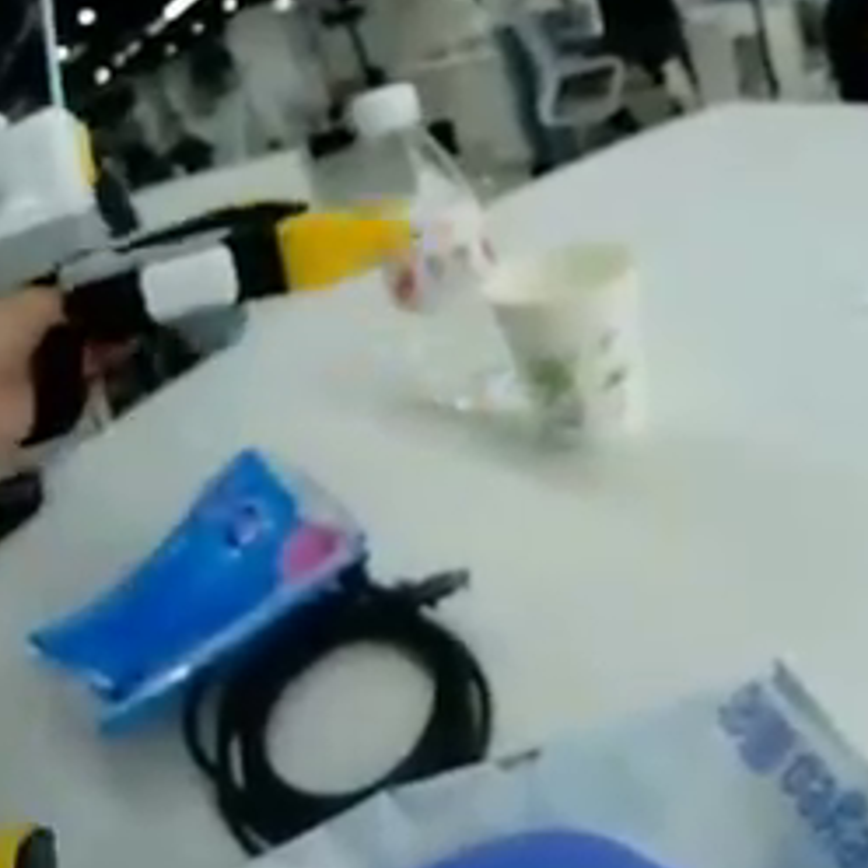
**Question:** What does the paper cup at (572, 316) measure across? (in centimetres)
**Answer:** Best guess: 5.7 centimetres.

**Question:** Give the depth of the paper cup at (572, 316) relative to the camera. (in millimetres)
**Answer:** Roughly 299 millimetres.

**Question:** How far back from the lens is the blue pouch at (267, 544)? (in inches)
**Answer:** Close to 12.0 inches.

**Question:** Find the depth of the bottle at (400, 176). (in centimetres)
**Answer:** Roughly 33.2 centimetres from the viewpoint.

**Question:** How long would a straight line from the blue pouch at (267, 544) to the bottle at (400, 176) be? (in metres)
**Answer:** Roughly 0.185 metres in a straight line.

